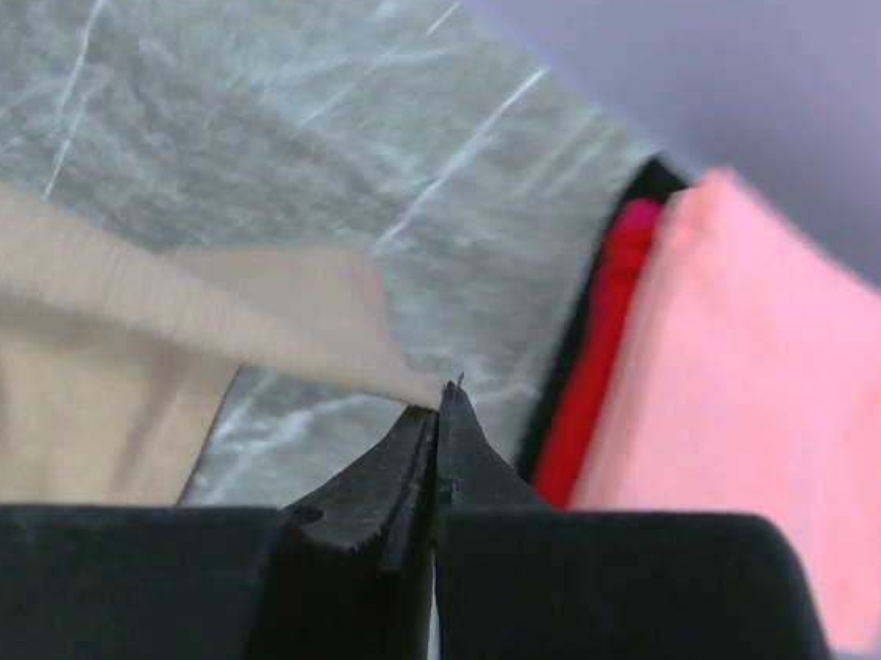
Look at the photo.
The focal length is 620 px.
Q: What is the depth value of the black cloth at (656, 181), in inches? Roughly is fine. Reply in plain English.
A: The depth is 16 in.
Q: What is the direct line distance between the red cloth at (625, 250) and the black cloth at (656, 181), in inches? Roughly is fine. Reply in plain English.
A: Somewhere around 3 in.
